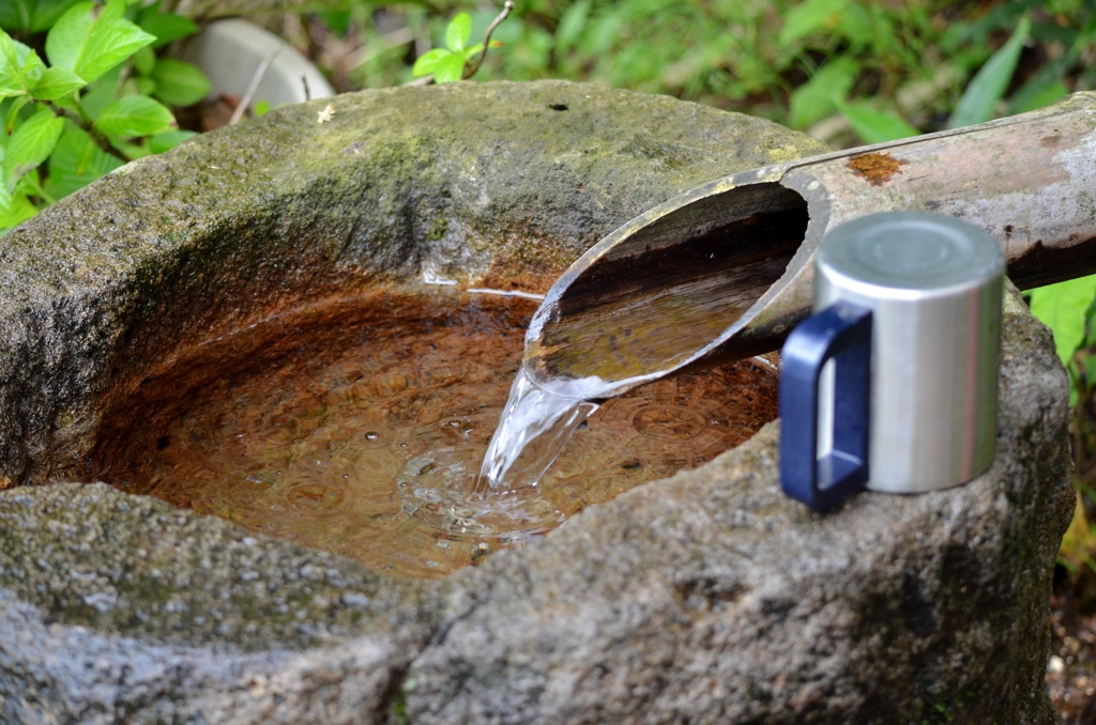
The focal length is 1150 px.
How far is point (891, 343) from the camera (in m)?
1.200
